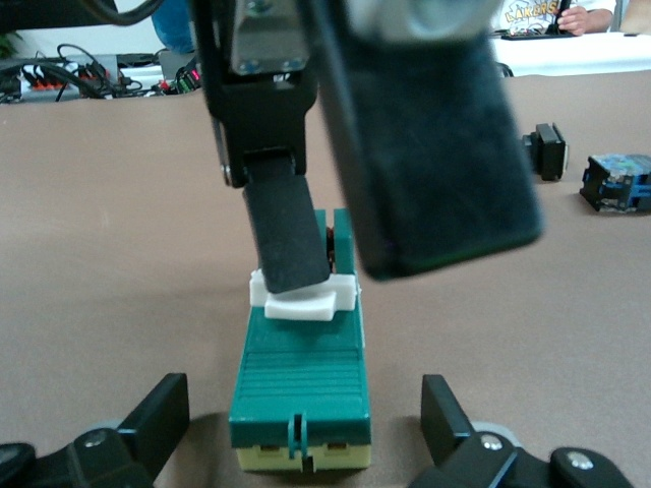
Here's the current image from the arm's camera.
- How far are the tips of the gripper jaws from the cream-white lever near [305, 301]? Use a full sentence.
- The separation between the fingertips and the cream-white lever near [305, 301] measures 5.0 cm.
